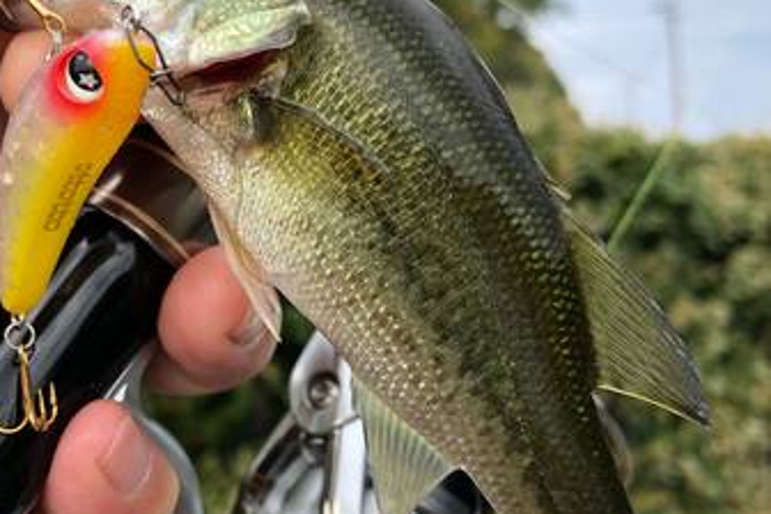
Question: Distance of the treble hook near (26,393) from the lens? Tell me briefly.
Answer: Estimated at 14.9cm.

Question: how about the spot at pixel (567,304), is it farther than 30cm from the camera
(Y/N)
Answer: N

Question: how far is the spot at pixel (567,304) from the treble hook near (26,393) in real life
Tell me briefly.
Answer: Approximately 7.4cm.

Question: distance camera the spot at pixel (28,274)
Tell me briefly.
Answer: About 13.9cm.

